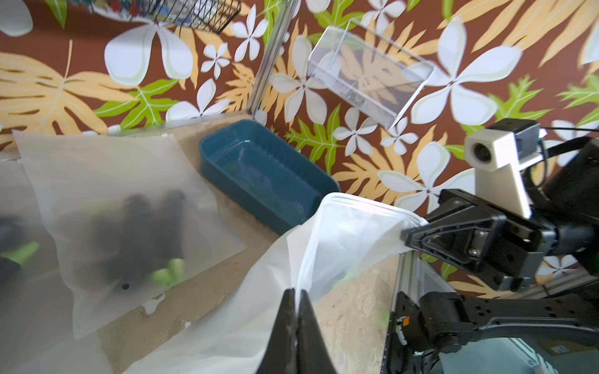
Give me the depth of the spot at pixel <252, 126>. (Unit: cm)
62.4 centimetres.
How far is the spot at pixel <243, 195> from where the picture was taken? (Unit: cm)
45.0 centimetres.
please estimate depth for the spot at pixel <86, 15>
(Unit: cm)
33.6 centimetres.
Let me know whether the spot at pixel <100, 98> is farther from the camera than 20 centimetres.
Yep.
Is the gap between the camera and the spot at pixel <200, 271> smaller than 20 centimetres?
Nope.
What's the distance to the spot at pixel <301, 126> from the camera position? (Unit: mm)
782 millimetres.
